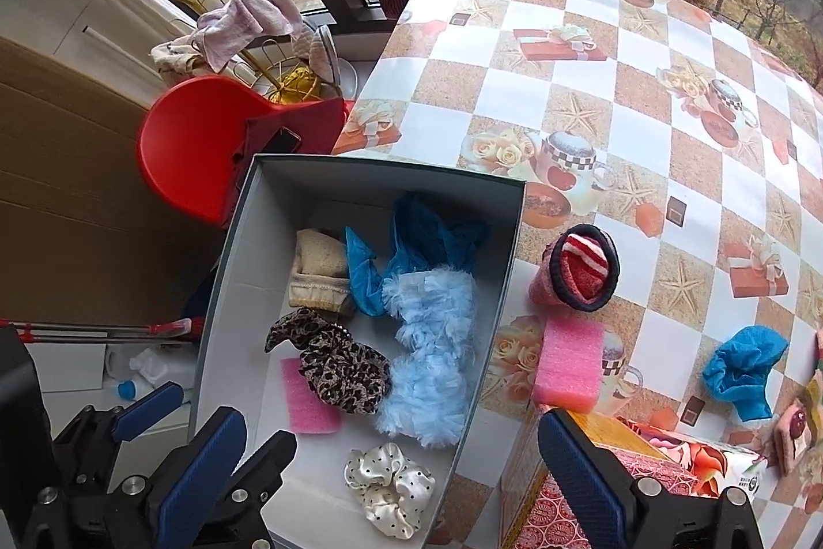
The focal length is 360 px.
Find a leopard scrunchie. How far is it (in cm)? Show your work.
Position in the image: (342, 364)
Endpoints: (276, 322), (382, 400)
Size in pixels = √((382 − 276)² + (400 − 322)²) = 132 px
Real size ≈ 9.9 cm
Distance = focal length × real size ÷ size in pixels = 360 × 9.9 ÷ 132 = 27.0 cm
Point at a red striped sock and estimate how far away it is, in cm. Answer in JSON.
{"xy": [581, 269], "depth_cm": 21.2}
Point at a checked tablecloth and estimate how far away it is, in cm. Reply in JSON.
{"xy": [647, 87], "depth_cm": 24.1}
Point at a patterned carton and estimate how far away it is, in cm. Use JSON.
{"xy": [549, 519], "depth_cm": 12.4}
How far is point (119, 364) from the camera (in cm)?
91.3
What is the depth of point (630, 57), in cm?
24.5
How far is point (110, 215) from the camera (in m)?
0.63
